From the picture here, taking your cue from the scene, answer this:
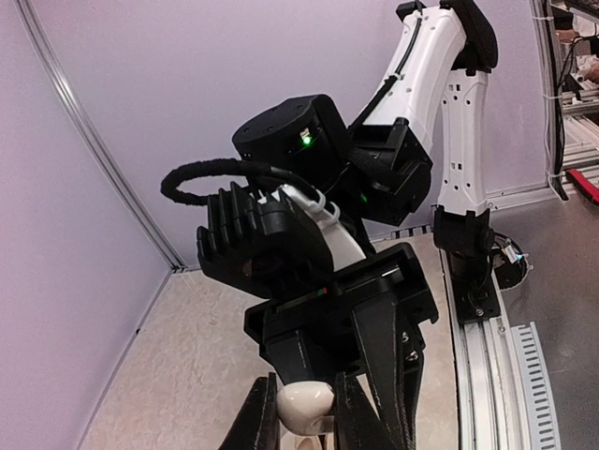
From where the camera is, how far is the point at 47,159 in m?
0.61

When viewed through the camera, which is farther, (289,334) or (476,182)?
(476,182)

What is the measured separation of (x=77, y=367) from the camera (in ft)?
1.90

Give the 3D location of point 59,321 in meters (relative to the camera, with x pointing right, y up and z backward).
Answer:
(-0.529, -0.209, -0.571)

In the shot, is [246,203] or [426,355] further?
[426,355]

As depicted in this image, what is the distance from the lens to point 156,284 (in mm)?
877

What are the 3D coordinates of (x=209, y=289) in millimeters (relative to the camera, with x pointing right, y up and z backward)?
(-221, -154, -771)

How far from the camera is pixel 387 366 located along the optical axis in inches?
4.84

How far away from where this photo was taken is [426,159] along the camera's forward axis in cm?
26.8

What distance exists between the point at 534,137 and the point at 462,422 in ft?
1.78

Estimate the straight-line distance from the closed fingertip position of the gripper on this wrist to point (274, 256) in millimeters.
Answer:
46

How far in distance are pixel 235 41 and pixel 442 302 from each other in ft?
1.94

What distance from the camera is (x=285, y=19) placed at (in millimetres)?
510

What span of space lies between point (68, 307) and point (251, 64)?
0.65 meters

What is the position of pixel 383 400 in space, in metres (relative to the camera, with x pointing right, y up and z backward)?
(0.033, -0.069, -0.116)

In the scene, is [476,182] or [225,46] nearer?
[476,182]

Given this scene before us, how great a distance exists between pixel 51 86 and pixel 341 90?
2.334ft

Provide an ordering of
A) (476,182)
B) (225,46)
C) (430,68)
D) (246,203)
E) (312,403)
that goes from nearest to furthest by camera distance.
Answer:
(312,403) < (246,203) < (430,68) < (476,182) < (225,46)

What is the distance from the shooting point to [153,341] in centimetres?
68.4

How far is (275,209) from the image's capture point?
0.10 meters

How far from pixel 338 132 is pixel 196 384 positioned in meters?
0.54

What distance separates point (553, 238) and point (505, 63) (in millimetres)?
330

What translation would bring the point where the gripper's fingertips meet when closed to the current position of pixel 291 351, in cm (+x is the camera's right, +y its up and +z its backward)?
(-0.6, -0.9, -5.6)

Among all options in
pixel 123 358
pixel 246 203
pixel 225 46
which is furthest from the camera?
pixel 123 358

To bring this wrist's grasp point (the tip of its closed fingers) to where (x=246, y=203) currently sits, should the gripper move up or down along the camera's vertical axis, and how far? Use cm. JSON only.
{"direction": "up", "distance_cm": 5.8}

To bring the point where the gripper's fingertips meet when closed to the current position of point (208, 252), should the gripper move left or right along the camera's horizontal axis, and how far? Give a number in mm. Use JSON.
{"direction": "left", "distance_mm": 32}

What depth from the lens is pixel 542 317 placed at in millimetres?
388
